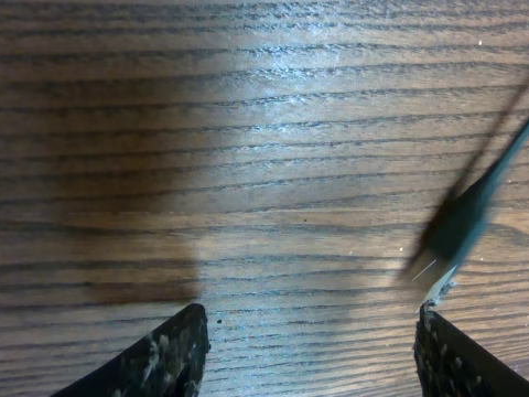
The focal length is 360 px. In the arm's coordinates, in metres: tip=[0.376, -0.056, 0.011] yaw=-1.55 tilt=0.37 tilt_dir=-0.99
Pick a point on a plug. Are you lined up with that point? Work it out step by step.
Plug: at (464, 221)
Going straight down, the gripper lands at: (292, 288)
Gap right in the picture ≈ 0.064 m
Gap up in the picture ≈ 0.017 m
Picture right, in the arm's axes = (cos(yaw), sin(yaw)) = (cos(-1.55), sin(-1.55)) = (0.021, -1.000)
Picture up, in the arm's axes = (-sin(yaw), cos(yaw)) = (1.000, 0.021)
Move = gap right × picture right + gap up × picture up = 0.064 × (0.021, -1.000) + 0.017 × (1.000, 0.021) = (0.018, -0.064) m
New position = tip + move = (0.376, -0.056) + (0.018, -0.064) = (0.394, -0.120) m
Distance to move = √(0.018² + (-0.064)²) = 0.066 m
Lined up (within 0.02 m)? 0.066 ≥ 0.02, so no
